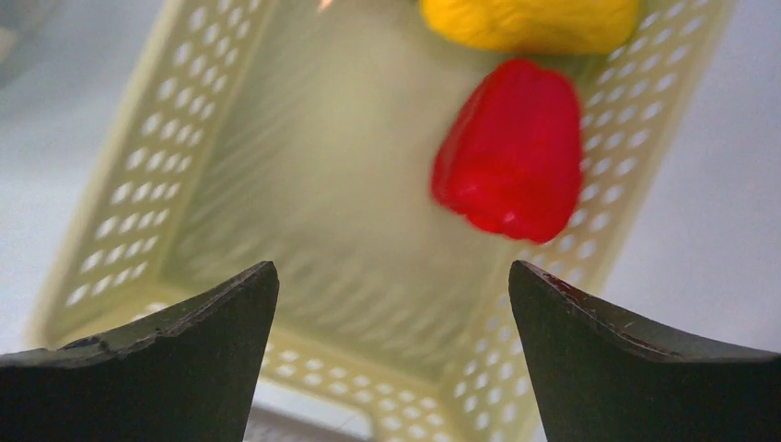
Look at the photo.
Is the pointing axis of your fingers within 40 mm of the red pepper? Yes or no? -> no
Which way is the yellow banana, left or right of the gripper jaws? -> right
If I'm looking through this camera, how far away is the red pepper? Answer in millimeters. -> about 184 mm
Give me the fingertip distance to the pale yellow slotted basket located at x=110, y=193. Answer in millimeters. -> about 111 mm
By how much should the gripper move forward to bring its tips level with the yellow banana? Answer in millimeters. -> about 126 mm
